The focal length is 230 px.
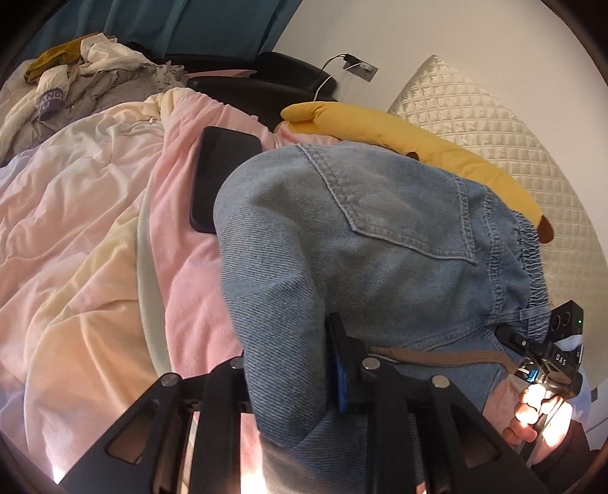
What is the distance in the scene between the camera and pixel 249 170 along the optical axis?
14.4cm

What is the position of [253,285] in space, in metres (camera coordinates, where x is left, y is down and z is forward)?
(0.022, 0.012, 0.098)

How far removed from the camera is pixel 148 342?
0.118 m

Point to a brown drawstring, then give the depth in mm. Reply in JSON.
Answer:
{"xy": [436, 355], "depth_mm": 129}

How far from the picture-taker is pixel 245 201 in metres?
0.126

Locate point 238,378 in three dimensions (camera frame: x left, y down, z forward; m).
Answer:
(0.025, 0.045, 0.077)

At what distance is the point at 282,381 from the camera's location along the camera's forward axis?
7.5 cm

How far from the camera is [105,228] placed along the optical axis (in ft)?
0.455

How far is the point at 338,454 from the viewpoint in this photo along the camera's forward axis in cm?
6.5

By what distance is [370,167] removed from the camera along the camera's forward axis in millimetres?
159

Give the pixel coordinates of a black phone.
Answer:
[220,178]

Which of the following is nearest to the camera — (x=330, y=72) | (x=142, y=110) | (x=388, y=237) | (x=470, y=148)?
(x=388, y=237)

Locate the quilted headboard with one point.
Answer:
(490, 125)

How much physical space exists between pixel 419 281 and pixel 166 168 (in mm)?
229

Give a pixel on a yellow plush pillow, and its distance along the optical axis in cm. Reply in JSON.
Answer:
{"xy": [410, 140], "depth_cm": 50.4}

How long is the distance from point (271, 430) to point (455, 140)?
84.2 centimetres

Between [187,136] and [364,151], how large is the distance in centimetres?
17.0

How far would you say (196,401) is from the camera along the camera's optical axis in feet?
0.213

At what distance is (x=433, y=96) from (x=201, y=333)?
88.7 centimetres

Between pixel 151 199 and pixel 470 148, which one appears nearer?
pixel 151 199

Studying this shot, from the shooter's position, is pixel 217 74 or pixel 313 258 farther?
pixel 217 74
